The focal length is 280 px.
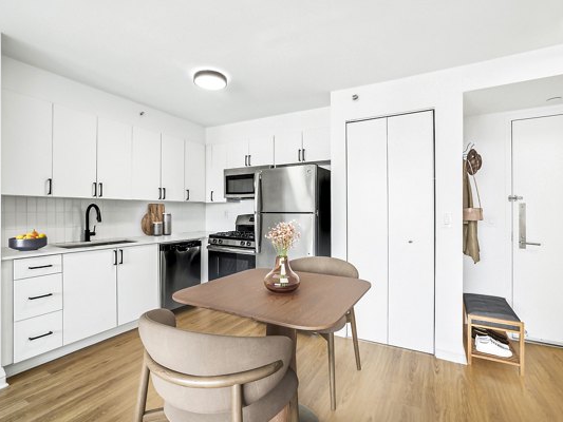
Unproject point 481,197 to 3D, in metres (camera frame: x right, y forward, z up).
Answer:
(2.09, 3.00, 0.14)

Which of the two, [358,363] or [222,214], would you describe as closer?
[358,363]

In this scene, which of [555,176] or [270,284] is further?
[555,176]

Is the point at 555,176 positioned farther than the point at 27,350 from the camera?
Yes

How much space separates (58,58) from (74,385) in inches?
102

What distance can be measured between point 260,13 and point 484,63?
6.23 feet

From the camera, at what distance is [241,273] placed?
6.36 ft

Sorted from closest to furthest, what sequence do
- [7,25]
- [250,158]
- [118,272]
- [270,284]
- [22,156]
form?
[270,284], [7,25], [22,156], [118,272], [250,158]

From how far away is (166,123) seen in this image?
3735 mm

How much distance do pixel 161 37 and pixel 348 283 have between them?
84.1 inches

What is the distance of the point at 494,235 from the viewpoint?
2.95m

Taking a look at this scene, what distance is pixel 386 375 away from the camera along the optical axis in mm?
2220

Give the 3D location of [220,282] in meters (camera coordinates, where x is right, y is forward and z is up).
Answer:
(-0.37, 1.71, -0.43)

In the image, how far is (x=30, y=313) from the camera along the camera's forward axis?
2213mm

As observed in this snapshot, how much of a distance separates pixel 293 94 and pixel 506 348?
3.04 metres

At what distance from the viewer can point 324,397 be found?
1943 millimetres

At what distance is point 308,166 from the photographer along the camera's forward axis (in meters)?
3.00

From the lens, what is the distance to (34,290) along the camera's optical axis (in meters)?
2.23

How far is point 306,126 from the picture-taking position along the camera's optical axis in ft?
11.9

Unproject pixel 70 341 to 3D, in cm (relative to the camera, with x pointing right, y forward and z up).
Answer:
(-184, 246, -113)

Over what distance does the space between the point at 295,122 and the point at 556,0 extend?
97.5 inches

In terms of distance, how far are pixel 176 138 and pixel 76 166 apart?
4.49 ft

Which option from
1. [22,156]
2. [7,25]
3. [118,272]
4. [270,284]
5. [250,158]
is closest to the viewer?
[270,284]
